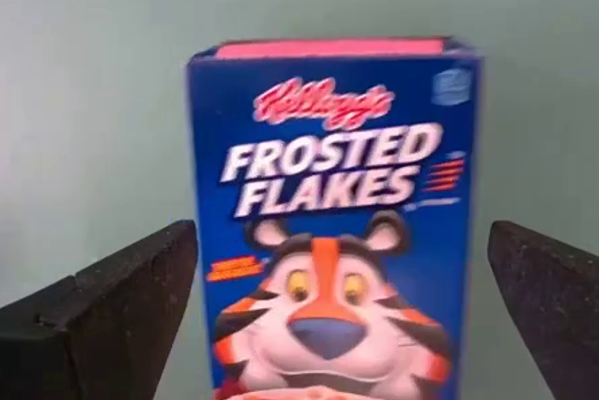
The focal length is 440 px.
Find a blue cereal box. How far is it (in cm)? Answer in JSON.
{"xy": [333, 119], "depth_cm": 10.2}
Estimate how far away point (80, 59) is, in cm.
15.5
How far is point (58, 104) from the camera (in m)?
0.161
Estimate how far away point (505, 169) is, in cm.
14.4
